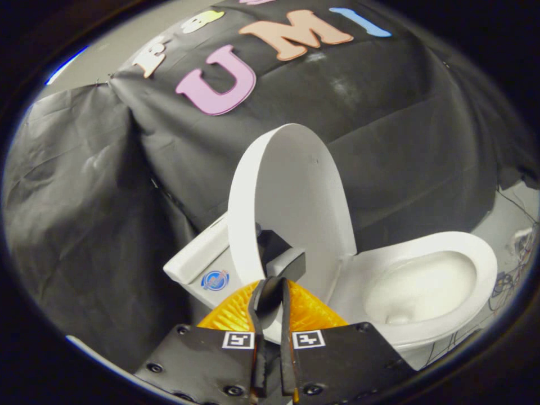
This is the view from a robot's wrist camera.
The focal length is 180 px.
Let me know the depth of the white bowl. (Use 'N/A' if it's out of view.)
approx. 229 mm
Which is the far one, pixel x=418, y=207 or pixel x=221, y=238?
pixel x=418, y=207
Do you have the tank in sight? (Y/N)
Y
